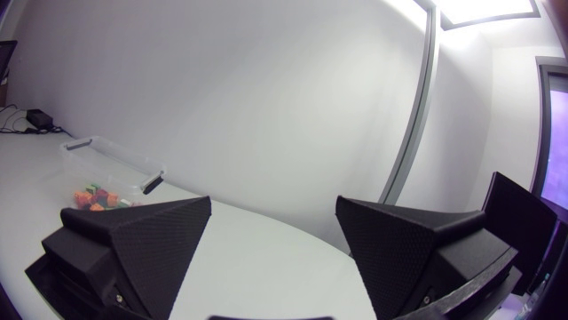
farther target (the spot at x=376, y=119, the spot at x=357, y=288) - the spot at x=376, y=119
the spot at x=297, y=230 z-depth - 79.2 cm
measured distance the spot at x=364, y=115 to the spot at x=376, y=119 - 7.4 cm
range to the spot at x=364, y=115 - 82.8 cm
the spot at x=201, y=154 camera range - 76.8 cm
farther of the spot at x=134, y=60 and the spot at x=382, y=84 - the spot at x=382, y=84
